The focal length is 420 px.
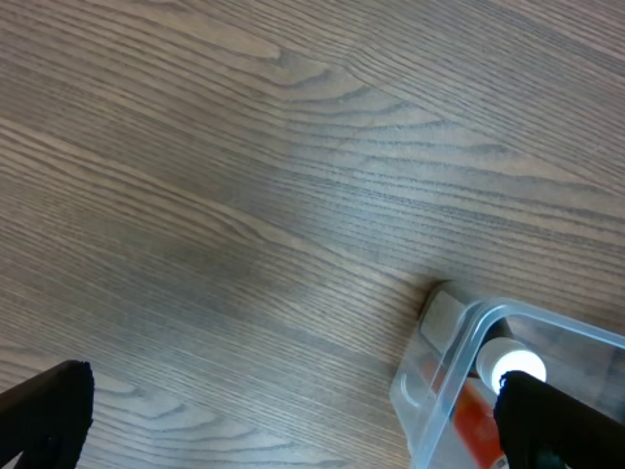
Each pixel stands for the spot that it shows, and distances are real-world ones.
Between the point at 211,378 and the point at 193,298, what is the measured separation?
0.066 metres

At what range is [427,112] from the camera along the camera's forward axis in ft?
1.048

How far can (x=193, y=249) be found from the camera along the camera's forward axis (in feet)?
1.042

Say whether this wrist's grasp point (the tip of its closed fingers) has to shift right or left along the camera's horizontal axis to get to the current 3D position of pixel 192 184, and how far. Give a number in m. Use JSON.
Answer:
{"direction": "left", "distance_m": 0.085}

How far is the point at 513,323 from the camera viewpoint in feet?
1.135

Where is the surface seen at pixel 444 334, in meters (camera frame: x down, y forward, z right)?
(0.066, 0.283, 0.087)

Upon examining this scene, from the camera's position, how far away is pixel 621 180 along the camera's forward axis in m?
0.339

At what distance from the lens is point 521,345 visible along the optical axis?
228 mm

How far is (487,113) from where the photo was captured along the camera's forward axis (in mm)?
323

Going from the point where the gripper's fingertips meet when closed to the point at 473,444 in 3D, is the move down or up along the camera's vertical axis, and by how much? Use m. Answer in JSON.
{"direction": "down", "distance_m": 0.088}

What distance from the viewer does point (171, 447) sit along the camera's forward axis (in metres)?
0.336

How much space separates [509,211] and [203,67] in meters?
0.256

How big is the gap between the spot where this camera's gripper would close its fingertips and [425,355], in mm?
240

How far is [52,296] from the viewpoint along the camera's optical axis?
0.313 m

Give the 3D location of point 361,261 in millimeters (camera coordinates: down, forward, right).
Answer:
(21, 329, 37)

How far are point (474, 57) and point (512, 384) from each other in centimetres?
29.0

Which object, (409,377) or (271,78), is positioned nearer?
(271,78)

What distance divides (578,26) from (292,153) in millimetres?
233

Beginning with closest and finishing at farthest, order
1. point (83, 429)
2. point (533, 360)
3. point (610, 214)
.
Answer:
point (83, 429) < point (533, 360) < point (610, 214)

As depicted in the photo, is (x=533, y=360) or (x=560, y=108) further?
(x=560, y=108)

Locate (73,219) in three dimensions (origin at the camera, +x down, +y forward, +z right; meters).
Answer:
(-0.011, 0.307, -0.179)

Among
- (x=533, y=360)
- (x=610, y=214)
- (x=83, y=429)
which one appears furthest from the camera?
(x=610, y=214)

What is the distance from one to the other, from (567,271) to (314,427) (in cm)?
23.9

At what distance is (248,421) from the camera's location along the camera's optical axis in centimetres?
33.8

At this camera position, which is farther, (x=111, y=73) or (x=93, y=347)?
(x=93, y=347)

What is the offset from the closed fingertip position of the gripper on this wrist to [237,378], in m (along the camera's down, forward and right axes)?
(0.080, 0.238, -0.055)

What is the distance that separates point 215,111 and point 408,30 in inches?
6.01
